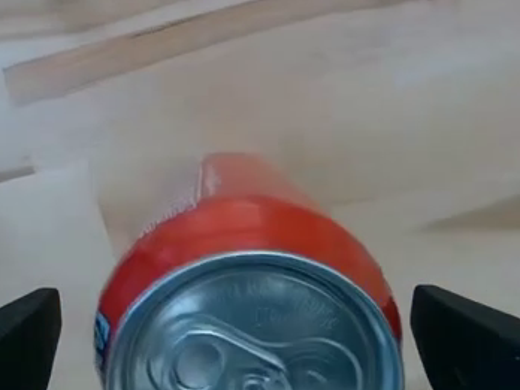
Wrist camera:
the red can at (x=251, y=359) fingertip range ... 2.0 centimeters
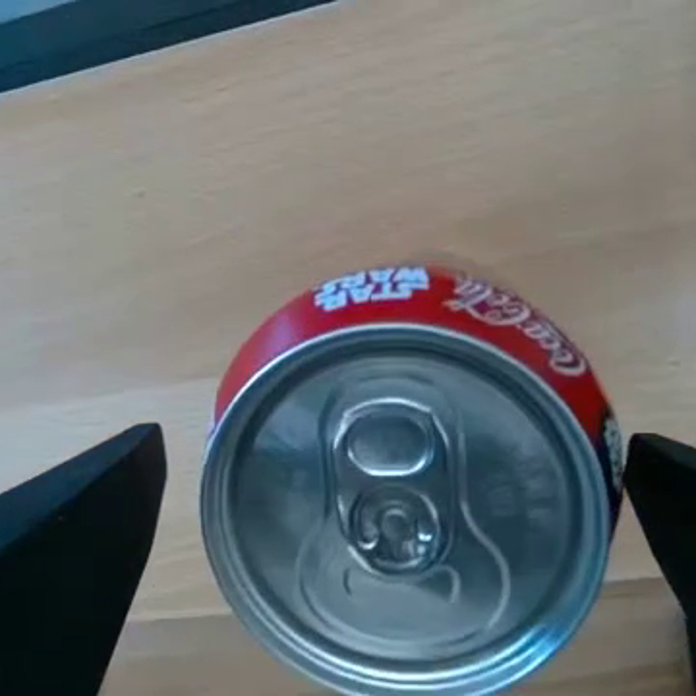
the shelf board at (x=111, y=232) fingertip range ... 14.7 centimeters
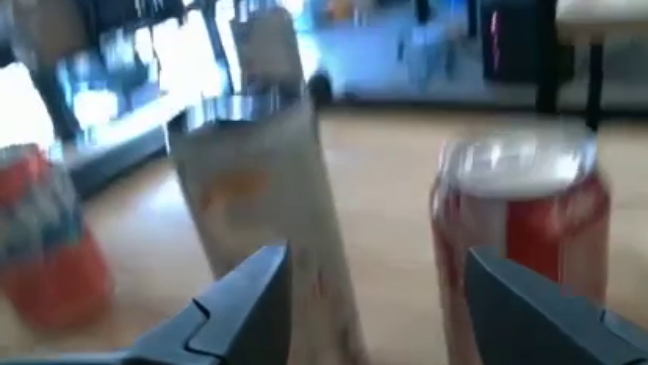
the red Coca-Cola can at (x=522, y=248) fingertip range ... 7.5 centimeters
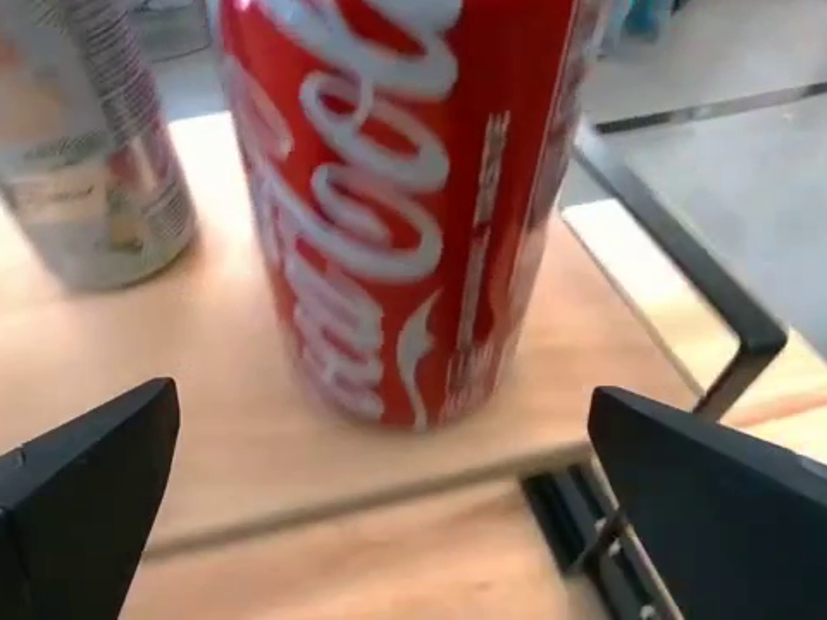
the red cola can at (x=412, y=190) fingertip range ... 4.4 centimeters
